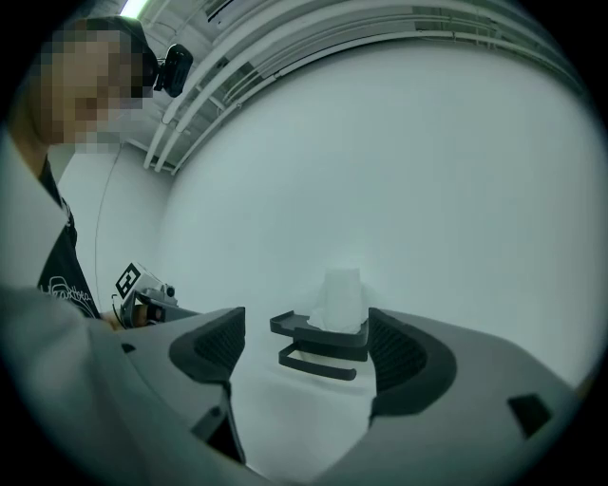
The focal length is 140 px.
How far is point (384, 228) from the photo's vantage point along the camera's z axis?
26.8cm

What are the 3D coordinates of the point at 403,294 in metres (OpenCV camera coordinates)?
(0.181, 0.100, 0.224)

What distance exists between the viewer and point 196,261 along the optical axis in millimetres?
604

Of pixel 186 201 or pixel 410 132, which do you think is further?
pixel 186 201

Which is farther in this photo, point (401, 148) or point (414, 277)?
point (401, 148)

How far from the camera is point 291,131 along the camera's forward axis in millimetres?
492

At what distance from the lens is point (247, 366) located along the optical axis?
0.337 meters

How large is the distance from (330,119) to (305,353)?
70.7 cm

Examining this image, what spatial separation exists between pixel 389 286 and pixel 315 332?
0.158 meters

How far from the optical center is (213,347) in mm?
54

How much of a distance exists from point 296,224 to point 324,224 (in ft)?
0.250

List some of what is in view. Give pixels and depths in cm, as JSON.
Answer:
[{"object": "holder", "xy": [296, 326], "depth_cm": 22.2}]

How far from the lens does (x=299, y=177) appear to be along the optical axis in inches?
15.91

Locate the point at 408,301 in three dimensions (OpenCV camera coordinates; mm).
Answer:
(190, 111, 216)

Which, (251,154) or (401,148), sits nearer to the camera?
(401,148)

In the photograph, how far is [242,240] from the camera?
0.457 metres

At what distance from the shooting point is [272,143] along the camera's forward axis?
52.7 centimetres

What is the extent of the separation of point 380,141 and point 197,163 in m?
1.537
